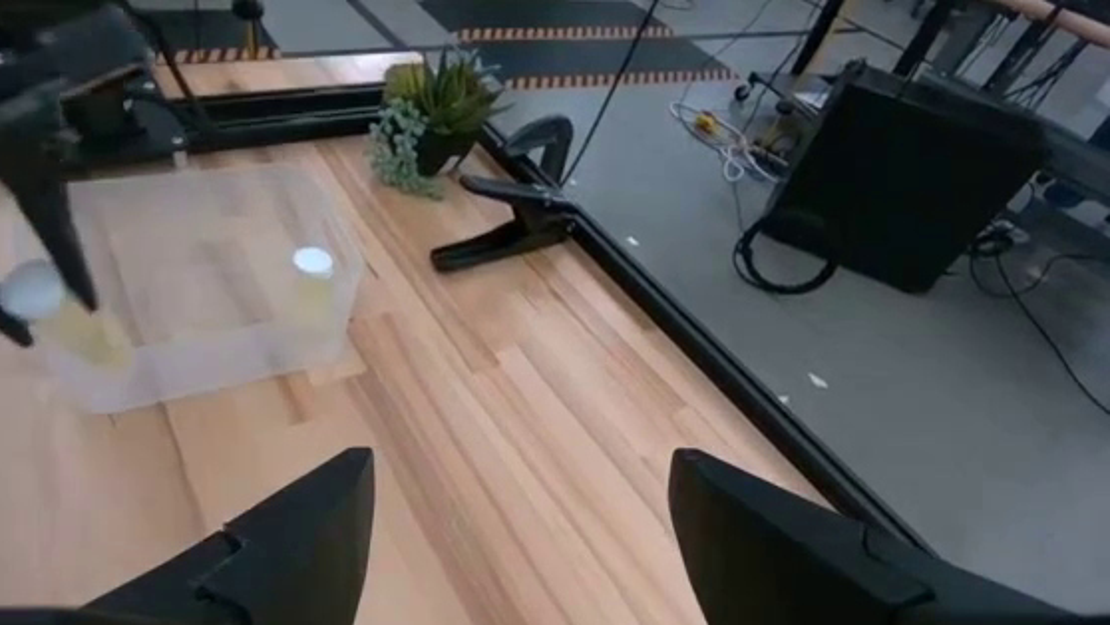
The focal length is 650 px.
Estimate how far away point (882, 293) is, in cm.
224.3
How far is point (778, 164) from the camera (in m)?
2.714
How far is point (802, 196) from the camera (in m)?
2.185
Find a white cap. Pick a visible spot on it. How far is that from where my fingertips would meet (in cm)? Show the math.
Where the fingertips would meet: pixel (532, 473), depth ≈ 10.9 cm
White cap: pixel (28, 291), depth ≈ 26.9 cm
Forward = object depth - fingertip depth = 26.9 - 10.9 = 16.0 cm
Right of the fingertips ≈ -19.5 cm
Down from the fingertips ≈ -4.9 cm
Straight-line distance = √(forward² + right² + down²) = √(16.0² + (-19.5)² + (-4.9)²) = 25.7 cm
